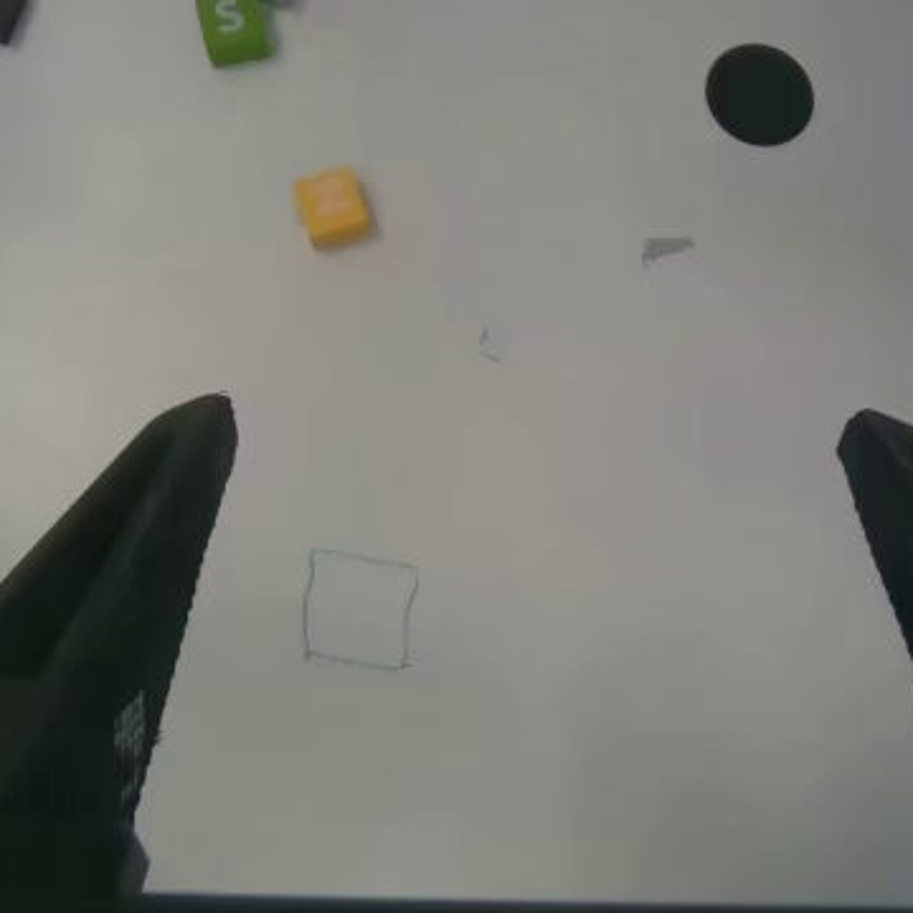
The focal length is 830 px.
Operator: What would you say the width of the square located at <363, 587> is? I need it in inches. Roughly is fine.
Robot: 2 inches.
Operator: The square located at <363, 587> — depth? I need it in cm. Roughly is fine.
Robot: 38 centimetres.
